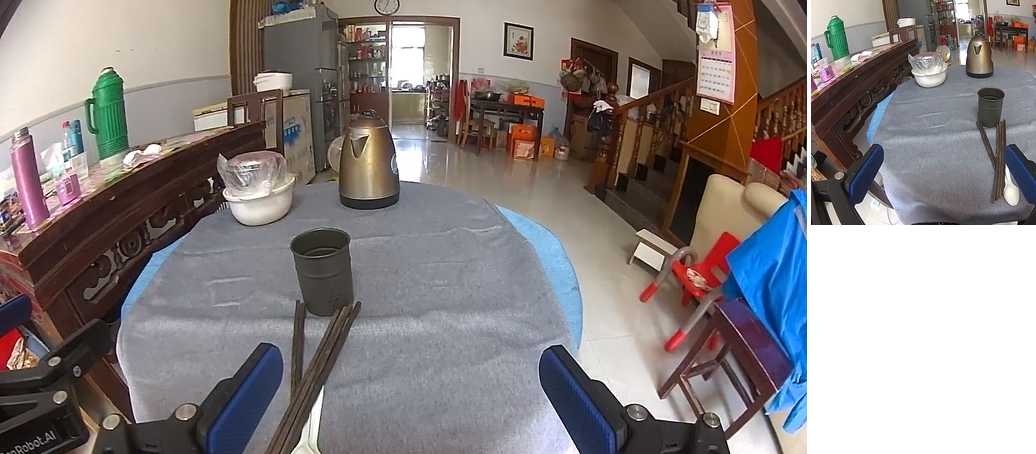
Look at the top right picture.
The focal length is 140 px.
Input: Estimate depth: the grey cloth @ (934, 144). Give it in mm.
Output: Around 372 mm.
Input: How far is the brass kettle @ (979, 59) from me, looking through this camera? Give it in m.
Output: The camera is 0.660 m from the brass kettle @ (979, 59).
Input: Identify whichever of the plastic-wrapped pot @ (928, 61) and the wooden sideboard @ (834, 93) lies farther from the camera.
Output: The plastic-wrapped pot, it's more distant.
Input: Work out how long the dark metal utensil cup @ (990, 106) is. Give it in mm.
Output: Approximately 121 mm.
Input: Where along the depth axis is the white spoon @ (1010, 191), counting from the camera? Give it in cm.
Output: Depth: 22.9 cm.
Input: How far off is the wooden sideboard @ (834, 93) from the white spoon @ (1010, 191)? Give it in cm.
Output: Somewhere around 56.1 cm.
